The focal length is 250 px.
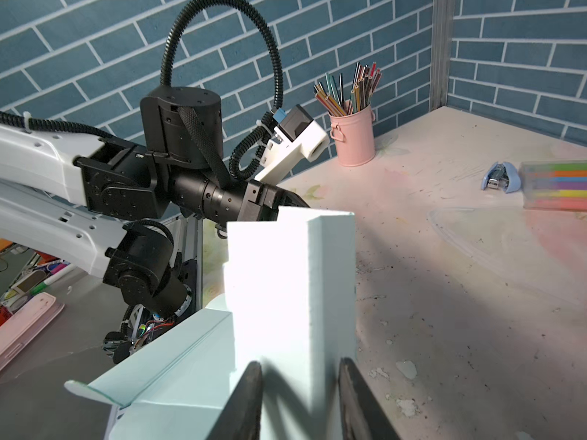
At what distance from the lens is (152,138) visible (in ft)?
0.817

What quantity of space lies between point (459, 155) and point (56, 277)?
0.989 m

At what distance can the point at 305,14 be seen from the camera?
0.550m

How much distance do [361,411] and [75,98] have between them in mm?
692

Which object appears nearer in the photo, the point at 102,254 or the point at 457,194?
the point at 102,254

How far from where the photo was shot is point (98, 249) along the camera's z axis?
0.315m

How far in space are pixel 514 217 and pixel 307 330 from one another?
0.440 meters

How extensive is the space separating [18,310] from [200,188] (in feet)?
2.162

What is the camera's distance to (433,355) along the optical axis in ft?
0.895

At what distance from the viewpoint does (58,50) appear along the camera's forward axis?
0.470 metres

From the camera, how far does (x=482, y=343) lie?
0.268 metres

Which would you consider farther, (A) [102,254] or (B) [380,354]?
(A) [102,254]

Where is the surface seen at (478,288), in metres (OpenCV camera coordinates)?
(0.237, 0.082, 0.312)

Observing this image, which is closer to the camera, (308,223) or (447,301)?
(308,223)

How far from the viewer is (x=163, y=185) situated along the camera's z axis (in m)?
0.276

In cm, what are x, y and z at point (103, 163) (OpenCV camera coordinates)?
(-18.9, -5.2, 25.2)

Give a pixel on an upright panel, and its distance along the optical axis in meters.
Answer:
(281, 285), 0.083 meters

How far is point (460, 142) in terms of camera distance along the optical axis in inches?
21.53
